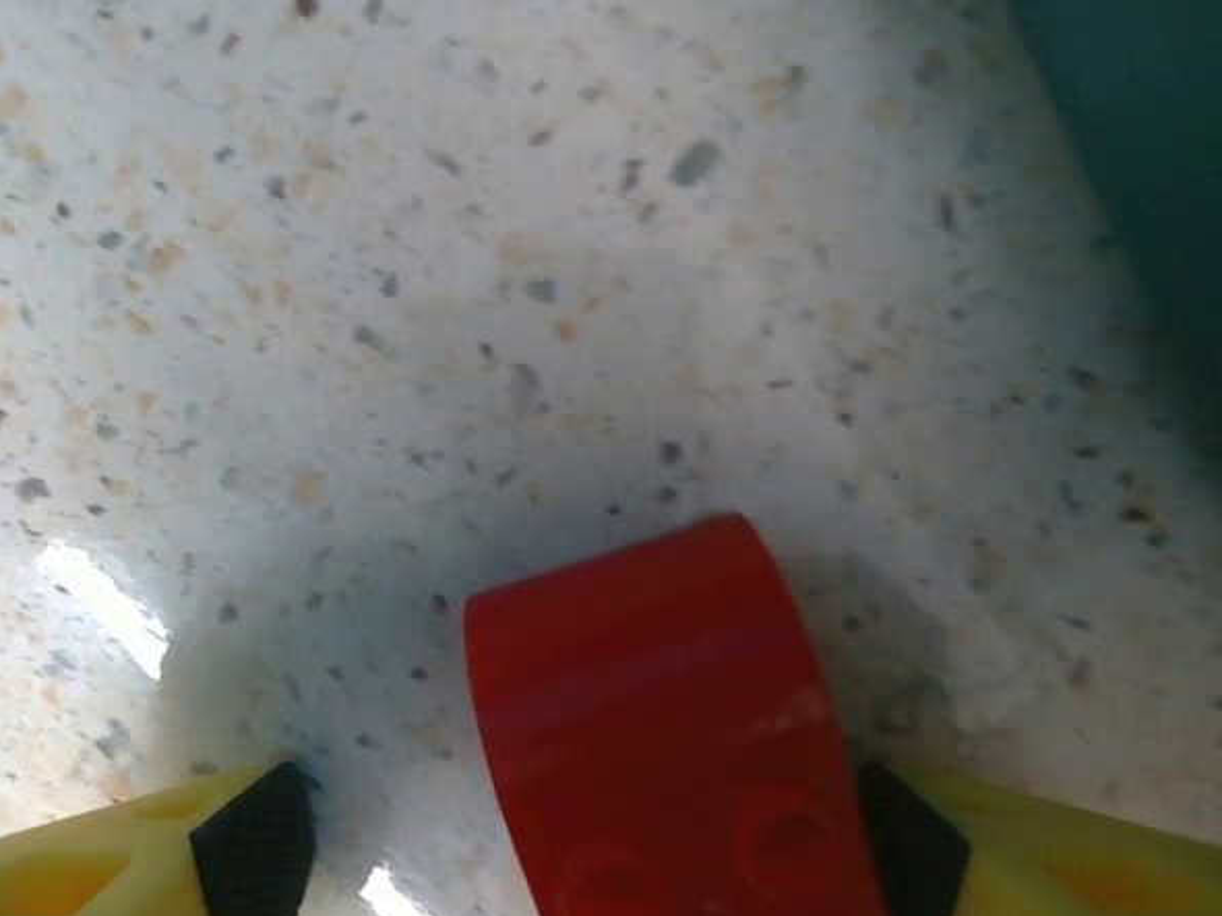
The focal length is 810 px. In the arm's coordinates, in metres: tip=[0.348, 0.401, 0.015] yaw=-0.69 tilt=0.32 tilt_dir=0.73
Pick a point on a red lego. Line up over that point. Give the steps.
Red lego: pixel (668, 730)
Going straight down, the gripper lands at: (575, 805)
Gap right in the image ≈ 0.008 m
Gap up in the image ≈ 0.017 m
Image right, in the arm's axes = (cos(yaw), sin(yaw)) = (cos(-0.69), sin(-0.69)) = (0.771, -0.637)
Image up, in the arm's axes = (-sin(yaw), cos(yaw)) = (0.637, 0.771)
Move = gap right × image right + gap up × image up = 0.008 × (0.771, -0.637) + 0.017 × (0.637, 0.771) = (0.017, 0.008) m
New position = tip + move = (0.348, 0.401) + (0.017, 0.008) = (0.365, 0.409) m
Length of the move = √(0.017² + 0.008²) = 0.019 m
Already lined up (within 0.02 m)? 0.019 < 0.02, so yes
